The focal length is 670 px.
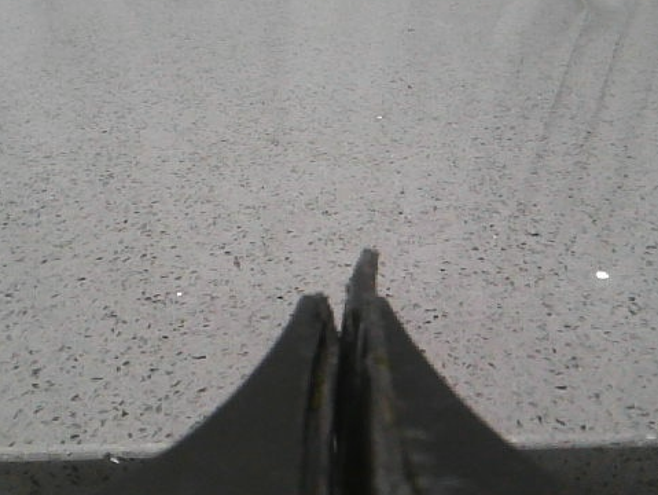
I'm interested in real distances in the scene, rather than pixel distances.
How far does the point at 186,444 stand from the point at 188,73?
1.409 ft

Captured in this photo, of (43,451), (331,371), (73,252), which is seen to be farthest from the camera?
(73,252)

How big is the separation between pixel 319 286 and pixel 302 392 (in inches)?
6.94

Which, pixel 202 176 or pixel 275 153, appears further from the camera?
pixel 275 153

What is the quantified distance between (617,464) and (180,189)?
0.712 feet

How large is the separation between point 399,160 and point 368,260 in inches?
8.49

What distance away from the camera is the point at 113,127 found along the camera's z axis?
1.266 ft

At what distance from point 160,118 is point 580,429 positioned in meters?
0.292

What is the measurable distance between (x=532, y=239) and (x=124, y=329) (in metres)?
0.165

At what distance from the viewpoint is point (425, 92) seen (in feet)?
1.438

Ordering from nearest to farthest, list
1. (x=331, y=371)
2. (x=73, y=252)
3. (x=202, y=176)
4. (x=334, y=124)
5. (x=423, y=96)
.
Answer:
(x=331, y=371) → (x=73, y=252) → (x=202, y=176) → (x=334, y=124) → (x=423, y=96)

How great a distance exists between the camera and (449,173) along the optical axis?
0.335 meters

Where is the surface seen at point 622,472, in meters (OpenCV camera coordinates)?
(0.083, 0.063, 0.196)

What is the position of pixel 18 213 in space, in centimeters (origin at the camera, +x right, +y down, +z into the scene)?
(-13.6, -1.5, 30.2)

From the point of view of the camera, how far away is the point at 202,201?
0.312m

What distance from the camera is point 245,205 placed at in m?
0.308

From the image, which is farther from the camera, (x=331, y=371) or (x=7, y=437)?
(x=7, y=437)

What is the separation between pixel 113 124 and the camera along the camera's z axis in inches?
15.34

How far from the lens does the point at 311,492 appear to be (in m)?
0.066

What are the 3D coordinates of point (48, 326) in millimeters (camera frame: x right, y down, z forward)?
(-95, 26, 236)

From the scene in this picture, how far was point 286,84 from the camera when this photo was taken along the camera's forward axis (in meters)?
0.453

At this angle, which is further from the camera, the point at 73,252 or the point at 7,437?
the point at 73,252

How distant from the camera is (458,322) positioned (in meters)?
0.237
